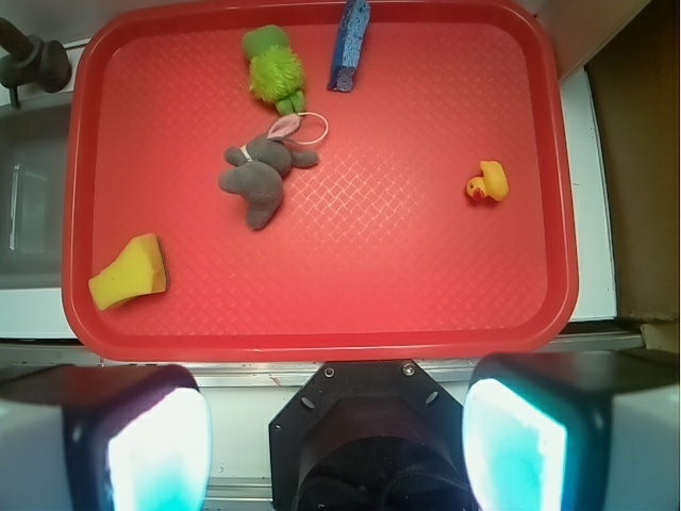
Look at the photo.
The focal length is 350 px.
Estimate the camera's range to the spot at pixel (514, 307). Measure in cm.
Around 28.5 centimeters
Compute the norm of the vector from the spot at pixel (443, 290) to the spot at pixel (514, 307). Measure in cm.
Around 6.1 centimeters
Give the depth of the spot at pixel (229, 458) relative to the camera. Measure in cm.
Around 30.0 centimeters
Distance from camera to the spot at pixel (587, 314): does it exceed 20 centimeters?
Yes
Say the depth of the spot at pixel (510, 256). Measure in cm.
Around 28.8 centimeters
Please tell me the depth of the spot at pixel (163, 319) as seen from the camera. Measure in cm.
Around 29.6 centimeters
How far into the scene is the spot at pixel (443, 290), counting from the camera? Measure in cm.
Around 28.8 centimeters
Where along the depth axis is the spot at pixel (225, 446), counting from the camera? Measure in cm.
Around 30.1 centimeters
